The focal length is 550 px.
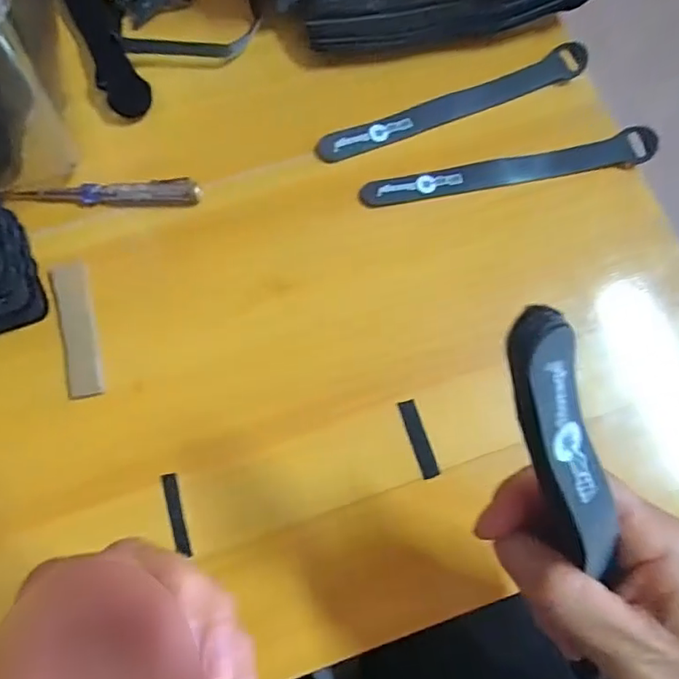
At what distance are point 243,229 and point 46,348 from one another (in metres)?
0.14

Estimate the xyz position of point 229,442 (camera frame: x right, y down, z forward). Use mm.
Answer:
(-66, 62, 334)

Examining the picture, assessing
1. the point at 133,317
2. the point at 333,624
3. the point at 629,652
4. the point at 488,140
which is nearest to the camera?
the point at 629,652

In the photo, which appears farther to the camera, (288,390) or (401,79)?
(401,79)

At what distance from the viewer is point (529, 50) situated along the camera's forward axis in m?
0.41

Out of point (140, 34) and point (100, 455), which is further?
point (140, 34)

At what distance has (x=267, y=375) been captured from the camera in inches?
13.60

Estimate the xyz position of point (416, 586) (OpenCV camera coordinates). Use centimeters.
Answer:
(4.2, 13.6, 30.5)

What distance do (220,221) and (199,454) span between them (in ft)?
0.49

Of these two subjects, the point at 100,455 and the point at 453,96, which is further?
the point at 453,96

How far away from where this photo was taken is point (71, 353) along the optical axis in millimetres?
338

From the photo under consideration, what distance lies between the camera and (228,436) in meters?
0.34

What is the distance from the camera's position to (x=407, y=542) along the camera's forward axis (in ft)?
1.03

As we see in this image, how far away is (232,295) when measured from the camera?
351 millimetres

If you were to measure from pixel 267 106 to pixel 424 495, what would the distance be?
0.969 feet

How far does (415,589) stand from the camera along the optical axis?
0.30 m

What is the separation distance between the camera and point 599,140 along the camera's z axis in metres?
0.39

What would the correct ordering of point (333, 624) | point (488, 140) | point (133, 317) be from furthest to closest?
1. point (488, 140)
2. point (133, 317)
3. point (333, 624)

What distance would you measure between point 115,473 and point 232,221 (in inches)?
6.70

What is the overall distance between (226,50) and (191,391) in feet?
0.82

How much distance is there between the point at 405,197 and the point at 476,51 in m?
0.14

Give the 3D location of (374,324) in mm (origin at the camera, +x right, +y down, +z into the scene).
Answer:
(22, -9, 350)

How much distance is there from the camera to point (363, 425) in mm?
338
